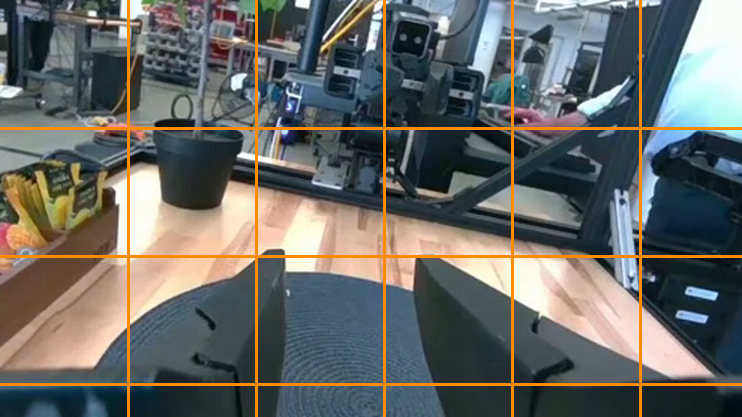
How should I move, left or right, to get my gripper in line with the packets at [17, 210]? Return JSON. {"estimate": "left"}
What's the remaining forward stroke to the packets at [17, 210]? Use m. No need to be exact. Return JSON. {"estimate_m": 0.24}
